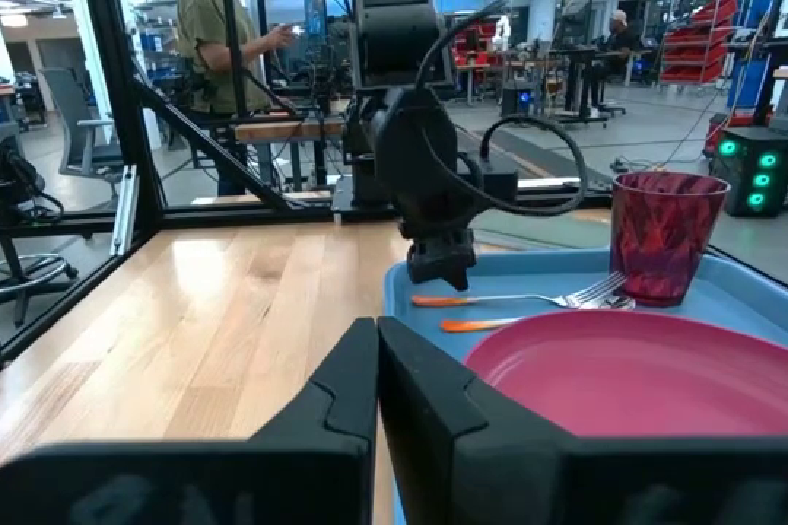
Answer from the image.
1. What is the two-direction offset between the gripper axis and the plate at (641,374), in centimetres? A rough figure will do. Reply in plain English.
Aligning the claw with the plate at (641,374) in the tool frame takes 21cm right and 14cm down.
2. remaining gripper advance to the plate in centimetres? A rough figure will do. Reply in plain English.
The approach-axis offset between the TCP and the plate is 20cm.
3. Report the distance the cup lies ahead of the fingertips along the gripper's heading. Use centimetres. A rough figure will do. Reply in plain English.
Ignoring sideways offset, the cup is ahead of the fingertips along the gripper's pointing direction by 31cm.
